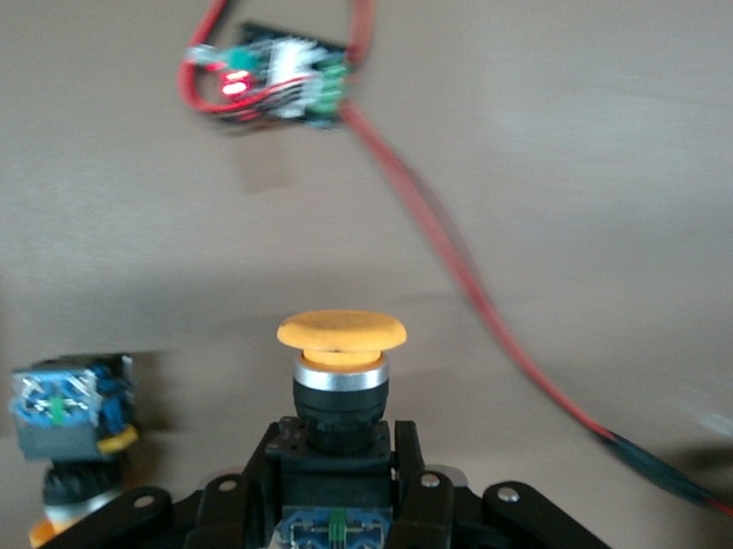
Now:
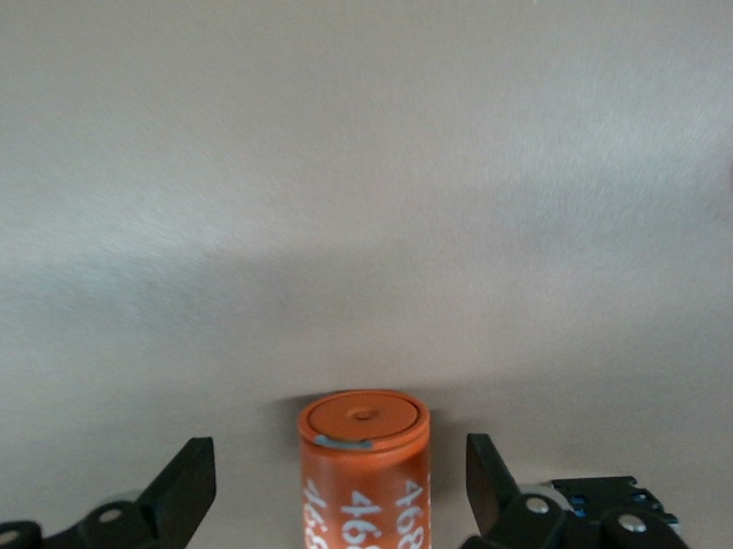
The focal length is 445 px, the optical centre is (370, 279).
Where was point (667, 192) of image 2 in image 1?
[117, 110]
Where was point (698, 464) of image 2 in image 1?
[167, 337]
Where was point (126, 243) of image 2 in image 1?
out of view
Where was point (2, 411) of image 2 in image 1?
out of view
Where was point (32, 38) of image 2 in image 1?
out of view
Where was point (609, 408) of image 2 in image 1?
[93, 289]
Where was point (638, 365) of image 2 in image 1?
[111, 253]
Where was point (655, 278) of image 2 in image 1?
[116, 181]
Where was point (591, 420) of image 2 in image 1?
[79, 299]
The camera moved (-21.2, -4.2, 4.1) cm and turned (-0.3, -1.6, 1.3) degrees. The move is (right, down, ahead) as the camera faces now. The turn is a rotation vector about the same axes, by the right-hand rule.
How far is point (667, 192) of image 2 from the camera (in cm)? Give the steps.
Same point in image 1: (117, 110)
Lens distortion: small
With the camera's turn undone = (117, 110) rotated by (0.3, 1.6, -1.3) degrees = (129, 116)
Parallax in x = 129 - 667 = -538 px
Pixels from centre = 129 - 370 = -241 px
Depth = (focal length * move right - pixels from centre * move ahead) / parallax = (445 * (-21.2) - (-241) * 4.1) / (-538) = (-9434 - (-988.1)) / (-538) = -8445.9 / (-538) = 15.7 cm
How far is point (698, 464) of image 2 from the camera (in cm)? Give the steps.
Same point in image 1: (167, 337)
Lens distortion: small
With the camera's turn undone = (167, 337) rotated by (0.3, 1.6, -1.3) degrees = (183, 338)
Parallax in x = 183 - 698 = -515 px
Pixels from centre = 183 - 370 = -187 px
Depth = (focal length * move right - pixels from centre * move ahead) / parallax = (445 * (-21.2) - (-187) * 4.1) / (-515) = (-9434 - (-766.7)) / (-515) = -8667.3 / (-515) = 16.8 cm
